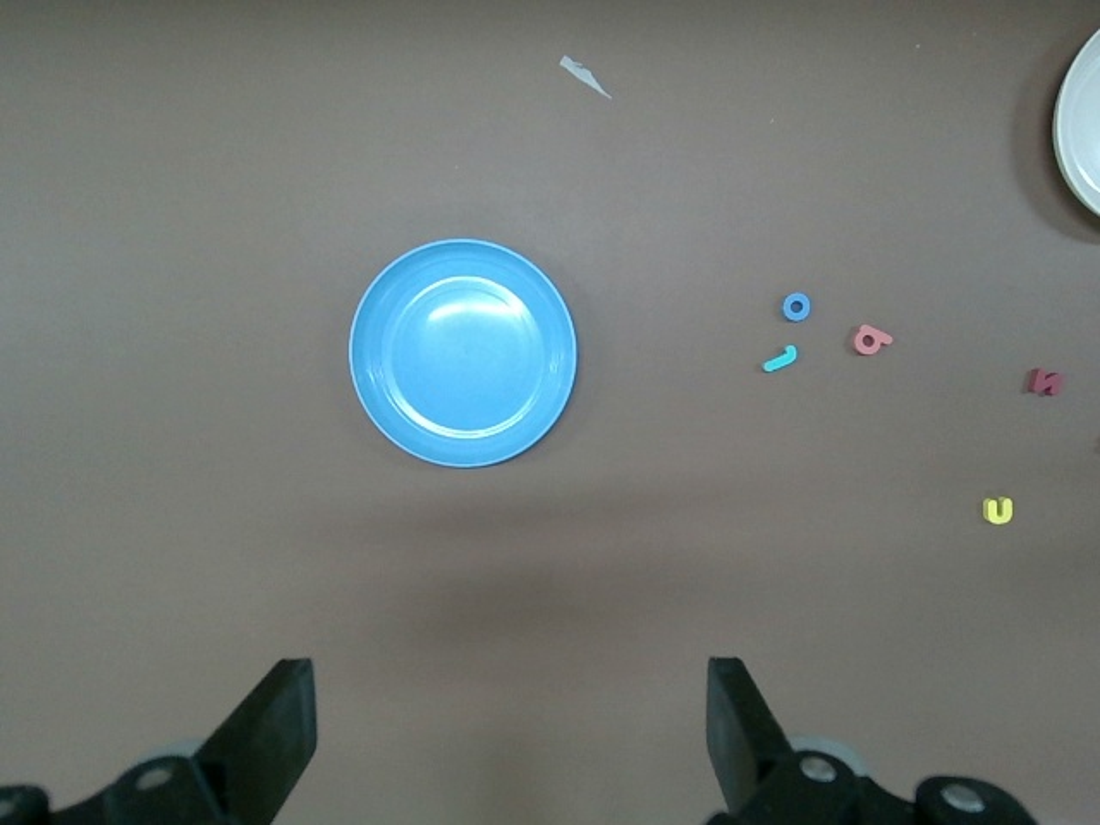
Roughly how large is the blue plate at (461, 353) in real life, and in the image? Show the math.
Real span: about 20.1 cm
Edges: (348, 354), (578, 354)
Span in pixels = 578 - 348 = 230 px
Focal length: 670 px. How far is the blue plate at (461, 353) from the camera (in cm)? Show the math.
Distance from the camera = focal length * real span / span in pixels = 670 * 20.1 / 230 = 58.6 cm
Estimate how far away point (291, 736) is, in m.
0.14
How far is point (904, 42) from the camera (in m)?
0.58
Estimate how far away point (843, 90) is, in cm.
58.4
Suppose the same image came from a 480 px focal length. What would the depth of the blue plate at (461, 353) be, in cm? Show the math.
Distance from the camera = focal length * real span / span in pixels = 480 * 20.1 / 230 = 41.9 cm
